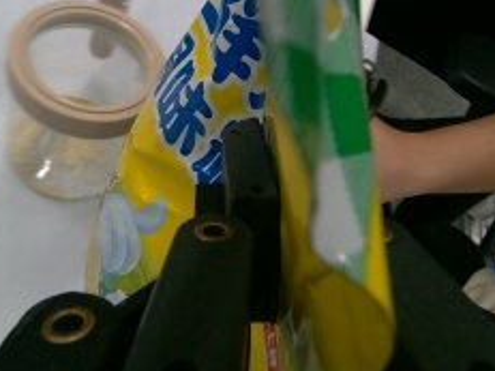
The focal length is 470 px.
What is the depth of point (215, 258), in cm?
7.0
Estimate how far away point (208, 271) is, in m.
0.067
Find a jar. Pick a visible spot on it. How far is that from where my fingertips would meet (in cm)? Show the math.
Where the fingertips would meet: at (258, 160), depth ≈ 11.2 cm
Jar: at (84, 52), depth ≈ 27.0 cm
Forward = object depth - fingertip depth = 27.0 - 11.2 = 15.8 cm
Right of the fingertips ≈ -8.7 cm
Down from the fingertips ≈ -6.0 cm
Distance = √(forward² + right² + down²) = √(15.8² + (-8.7)² + (-6.0)²) = 19.0 cm
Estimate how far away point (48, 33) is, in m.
0.246
